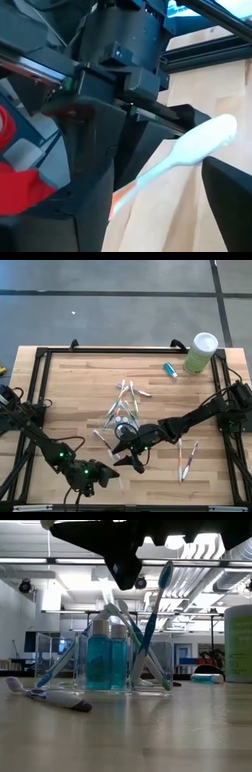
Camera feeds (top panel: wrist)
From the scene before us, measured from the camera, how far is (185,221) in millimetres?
248

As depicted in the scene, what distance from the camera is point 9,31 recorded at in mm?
100

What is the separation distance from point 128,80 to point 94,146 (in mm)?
41

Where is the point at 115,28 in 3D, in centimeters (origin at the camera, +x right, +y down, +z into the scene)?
(-0.6, -5.7, 13.3)

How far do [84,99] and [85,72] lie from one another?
0.015 meters

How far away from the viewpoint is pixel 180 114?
16.9 centimetres

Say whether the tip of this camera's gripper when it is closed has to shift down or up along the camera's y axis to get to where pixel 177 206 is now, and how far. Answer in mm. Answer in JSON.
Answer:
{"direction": "down", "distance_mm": 77}

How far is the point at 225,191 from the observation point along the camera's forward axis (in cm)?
8.0

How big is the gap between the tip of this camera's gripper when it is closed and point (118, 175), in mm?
37

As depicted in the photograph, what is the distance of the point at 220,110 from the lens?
34.2 centimetres

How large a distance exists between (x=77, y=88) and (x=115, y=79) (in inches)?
0.91

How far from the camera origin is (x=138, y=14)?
137mm

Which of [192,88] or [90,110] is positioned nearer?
[90,110]

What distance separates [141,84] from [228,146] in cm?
21.3

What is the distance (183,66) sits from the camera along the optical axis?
464 mm

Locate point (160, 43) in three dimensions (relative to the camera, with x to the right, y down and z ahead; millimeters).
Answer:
(24, -56, 151)

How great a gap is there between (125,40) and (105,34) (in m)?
0.012

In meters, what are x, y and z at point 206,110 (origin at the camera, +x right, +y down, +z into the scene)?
(0.131, -0.025, 0.356)

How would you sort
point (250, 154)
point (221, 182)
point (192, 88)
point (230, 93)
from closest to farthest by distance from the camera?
point (221, 182) < point (250, 154) < point (230, 93) < point (192, 88)

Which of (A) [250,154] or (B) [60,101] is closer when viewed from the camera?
(B) [60,101]

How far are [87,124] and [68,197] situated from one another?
0.206 feet

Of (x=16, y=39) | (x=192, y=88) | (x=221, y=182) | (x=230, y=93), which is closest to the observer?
(x=221, y=182)

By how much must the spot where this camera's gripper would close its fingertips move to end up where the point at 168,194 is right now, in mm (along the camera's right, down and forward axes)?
(36, 69, 174)

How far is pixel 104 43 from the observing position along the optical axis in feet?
0.430

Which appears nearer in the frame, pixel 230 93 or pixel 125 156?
pixel 125 156

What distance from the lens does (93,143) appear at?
12.2 cm

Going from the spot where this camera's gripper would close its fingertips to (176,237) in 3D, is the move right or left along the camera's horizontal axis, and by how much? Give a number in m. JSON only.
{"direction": "right", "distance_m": 0.037}
